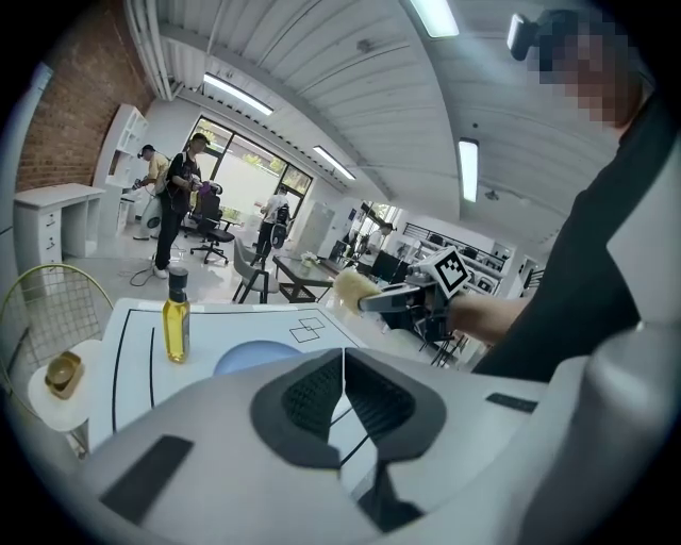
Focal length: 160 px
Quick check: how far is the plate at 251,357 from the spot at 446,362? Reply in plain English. Roughly 3.29 metres.
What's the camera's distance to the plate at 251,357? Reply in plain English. I'd estimate 0.34 metres.
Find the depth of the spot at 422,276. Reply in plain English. It's about 0.26 metres away.
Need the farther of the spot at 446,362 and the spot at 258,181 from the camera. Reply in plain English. The spot at 258,181 sits farther back.
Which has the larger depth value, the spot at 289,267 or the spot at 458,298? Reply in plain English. The spot at 289,267 is deeper.
